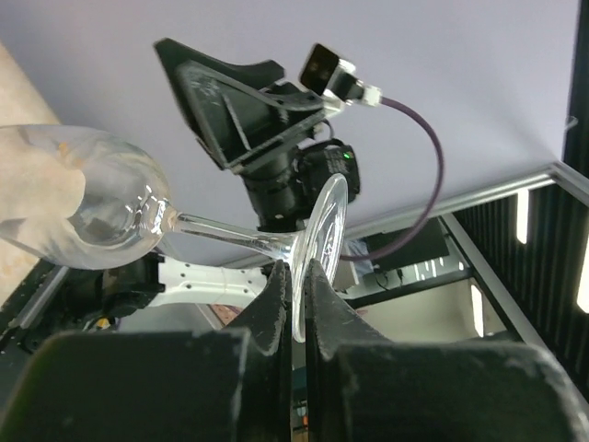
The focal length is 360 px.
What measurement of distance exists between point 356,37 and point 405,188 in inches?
13.52

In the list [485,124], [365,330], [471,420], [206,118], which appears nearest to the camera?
[471,420]

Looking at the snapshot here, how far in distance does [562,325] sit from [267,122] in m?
4.237

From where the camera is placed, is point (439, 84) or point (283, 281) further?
point (439, 84)

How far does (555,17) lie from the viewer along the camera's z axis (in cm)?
62.8

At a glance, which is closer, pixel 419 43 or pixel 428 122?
pixel 419 43

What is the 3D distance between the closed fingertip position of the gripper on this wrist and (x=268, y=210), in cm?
23.9

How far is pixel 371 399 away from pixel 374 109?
729mm

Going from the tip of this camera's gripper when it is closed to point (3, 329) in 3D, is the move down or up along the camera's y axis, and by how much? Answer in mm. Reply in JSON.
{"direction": "down", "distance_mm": 113}

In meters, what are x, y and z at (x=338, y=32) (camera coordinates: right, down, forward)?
(0.068, -0.330, 0.624)

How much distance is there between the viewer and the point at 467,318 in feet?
14.887

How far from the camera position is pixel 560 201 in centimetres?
296.7

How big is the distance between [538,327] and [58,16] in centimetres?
469.2

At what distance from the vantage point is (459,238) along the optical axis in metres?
5.154

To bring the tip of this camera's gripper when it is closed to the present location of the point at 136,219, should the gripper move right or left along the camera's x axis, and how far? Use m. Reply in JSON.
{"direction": "left", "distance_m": 0.071}

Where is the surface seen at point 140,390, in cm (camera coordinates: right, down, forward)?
(-1.4, 1.5, 3.1)

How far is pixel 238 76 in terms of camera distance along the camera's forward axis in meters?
0.296

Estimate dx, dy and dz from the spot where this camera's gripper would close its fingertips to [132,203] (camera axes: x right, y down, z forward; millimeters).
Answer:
(-73, -27, 6)

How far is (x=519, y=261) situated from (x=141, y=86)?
4.349m

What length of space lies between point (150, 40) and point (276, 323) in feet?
2.239

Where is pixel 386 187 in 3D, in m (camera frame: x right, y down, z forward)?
(0.197, -0.077, 0.814)

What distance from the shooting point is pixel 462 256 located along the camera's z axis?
5.092 metres

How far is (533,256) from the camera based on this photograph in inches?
143.70

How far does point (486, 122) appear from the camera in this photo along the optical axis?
2.414 ft

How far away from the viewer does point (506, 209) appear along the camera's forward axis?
12.913 feet

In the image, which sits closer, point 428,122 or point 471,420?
point 471,420

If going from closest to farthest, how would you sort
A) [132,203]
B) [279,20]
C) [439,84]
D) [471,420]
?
1. [471,420]
2. [132,203]
3. [279,20]
4. [439,84]
